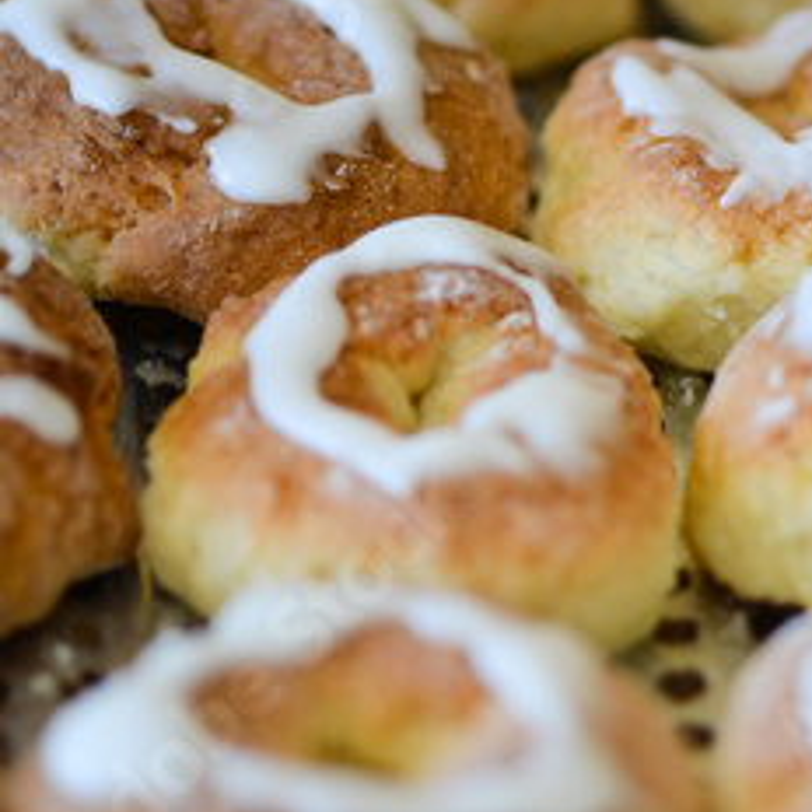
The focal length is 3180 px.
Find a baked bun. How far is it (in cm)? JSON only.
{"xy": [796, 162], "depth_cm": 43.3}
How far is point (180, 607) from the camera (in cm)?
39.8
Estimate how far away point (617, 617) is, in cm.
38.8
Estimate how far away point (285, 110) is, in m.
0.438
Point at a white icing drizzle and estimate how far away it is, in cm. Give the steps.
Position in the image: (348, 796)
Endpoints: (54, 719), (593, 733)
Apparent size = √((593 - 54)² + (733 - 719)²) = 539 px
Real size ≈ 5.9 cm
Depth = focal length × real size / apparent size = 3180 × 5.9 / 539 = 34.8 cm
